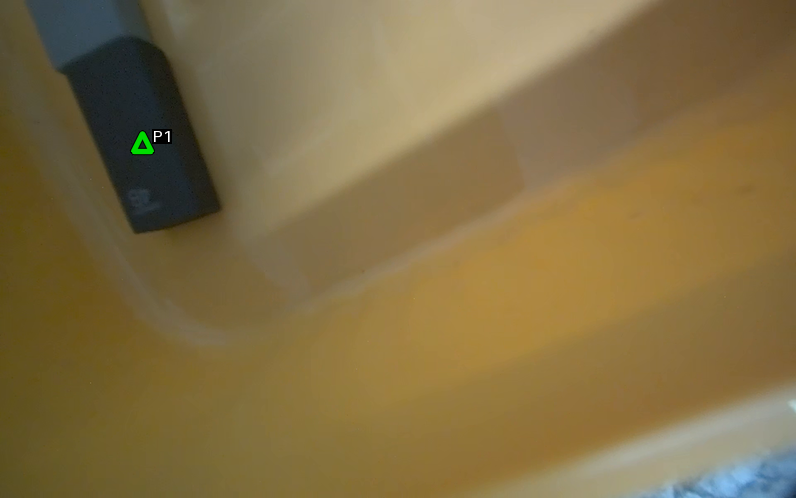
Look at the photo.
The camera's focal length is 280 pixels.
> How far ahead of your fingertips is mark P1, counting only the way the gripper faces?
Looking down the gripper's axis, the fingertips are behind mark P1 by 0.017 m.
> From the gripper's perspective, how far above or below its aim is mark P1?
The up/down move of the end effector in its own frame that lines it up with mark P1 is 0.079 m up.
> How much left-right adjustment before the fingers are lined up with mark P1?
Seen from the wrist camera, mark P1 is offset from the fingertips by 0.071 m to the left.
